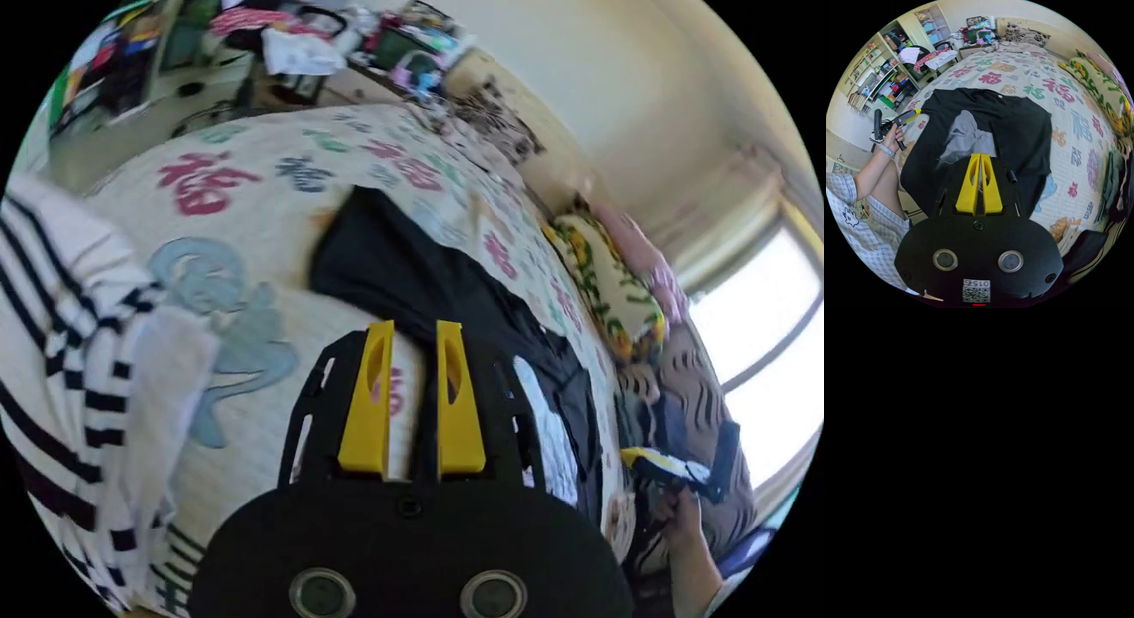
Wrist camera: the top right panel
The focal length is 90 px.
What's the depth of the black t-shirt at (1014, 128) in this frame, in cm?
30.1 cm
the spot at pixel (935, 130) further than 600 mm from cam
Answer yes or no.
no
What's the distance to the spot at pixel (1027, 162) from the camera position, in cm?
26.4 cm
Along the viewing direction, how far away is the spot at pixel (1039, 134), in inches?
10.9 in
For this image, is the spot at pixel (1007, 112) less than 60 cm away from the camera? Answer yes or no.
yes
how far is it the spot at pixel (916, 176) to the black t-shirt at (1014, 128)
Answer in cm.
45.8 cm
